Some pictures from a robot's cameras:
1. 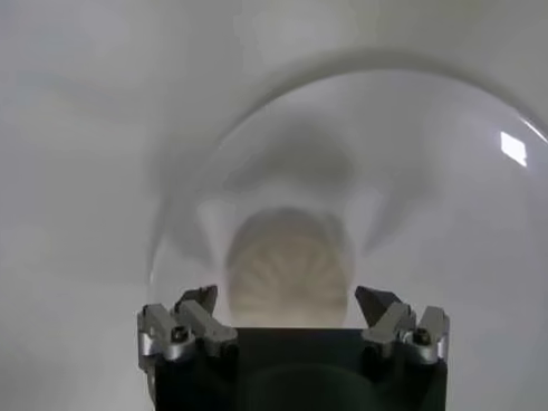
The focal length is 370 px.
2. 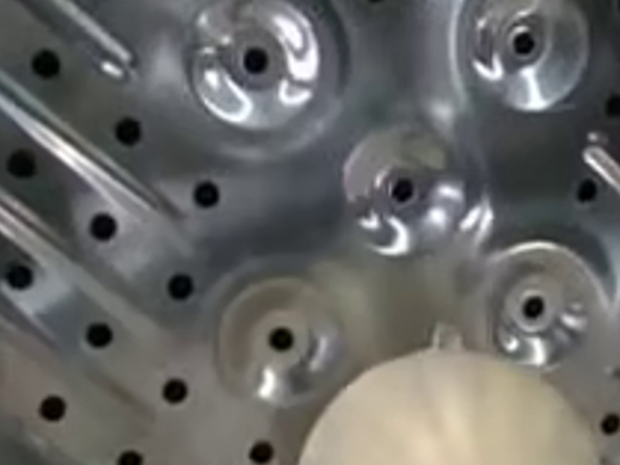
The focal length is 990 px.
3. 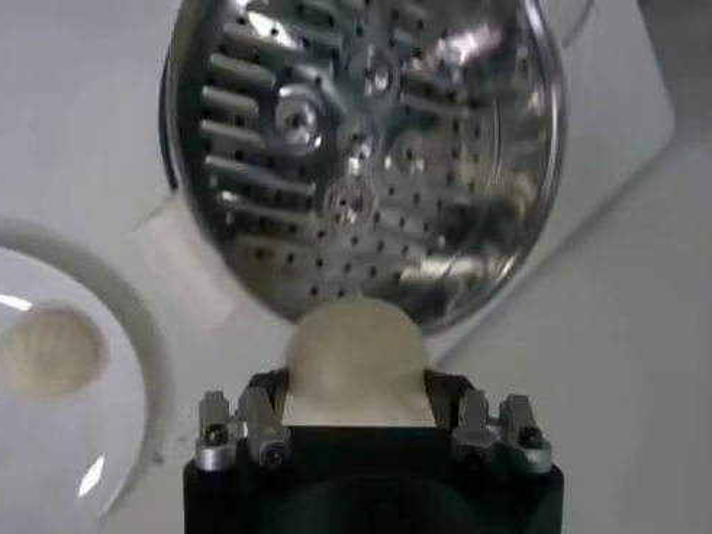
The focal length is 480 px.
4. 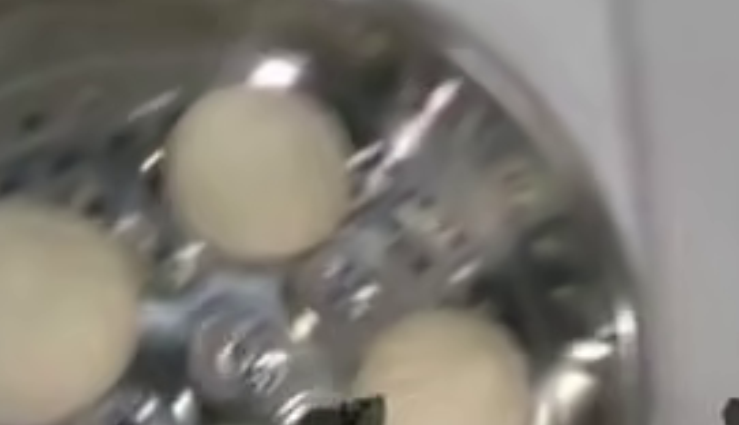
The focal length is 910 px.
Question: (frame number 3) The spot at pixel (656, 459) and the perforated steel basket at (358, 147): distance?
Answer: Just about 41 cm.

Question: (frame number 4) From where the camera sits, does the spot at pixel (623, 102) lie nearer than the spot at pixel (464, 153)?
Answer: no

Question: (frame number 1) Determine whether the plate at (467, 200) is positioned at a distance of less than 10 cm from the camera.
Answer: no

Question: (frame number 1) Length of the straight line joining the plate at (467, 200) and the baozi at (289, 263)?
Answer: Best guess: 14 cm.

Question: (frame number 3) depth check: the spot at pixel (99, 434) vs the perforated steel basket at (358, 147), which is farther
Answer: The spot at pixel (99, 434).

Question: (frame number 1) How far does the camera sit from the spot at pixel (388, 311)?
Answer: About 18 cm from the camera.

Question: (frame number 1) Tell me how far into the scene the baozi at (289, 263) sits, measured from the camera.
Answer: Looks like 22 cm.

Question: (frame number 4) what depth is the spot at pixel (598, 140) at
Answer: Looks like 69 cm.

